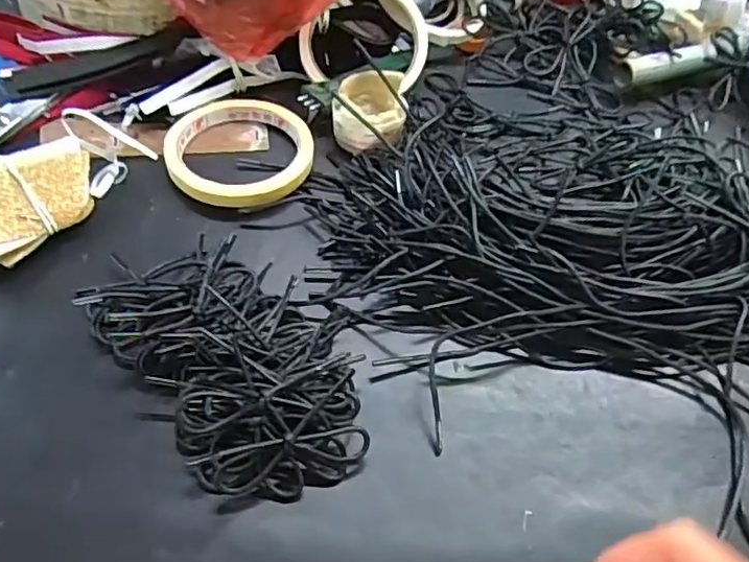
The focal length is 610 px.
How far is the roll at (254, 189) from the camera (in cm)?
39.7
